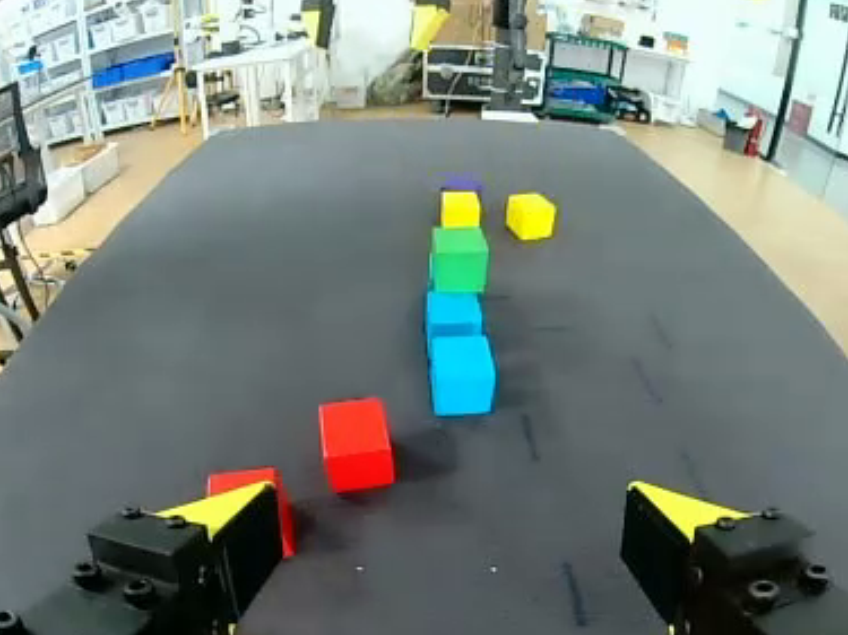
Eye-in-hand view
Question: If the red cube at <351, 428> were slid straight toward the yellow cube at <528, 213>, would it move right or left across the image?
Answer: right

Question: Which direction, right or left, in the image should the red cube at <351, 428> be carried to place it onto the yellow cube at <528, 213>?
Answer: right

Question: Reading the picture as a north-up map, is the red cube at <351, 428> further north than the green cube at <457, 249>?
Answer: no

Question: Suppose a cable pulls the yellow cube at <528, 213> and the red cube at <351, 428> toward the lens at the same speed. Does the yellow cube at <528, 213> arrive first?
Answer: no

Question: A scan reads the image's pixels row by row starting from the bottom. Which does it reach first, the yellow cube at <528, 213> or the red cube at <351, 428>?
Answer: the red cube

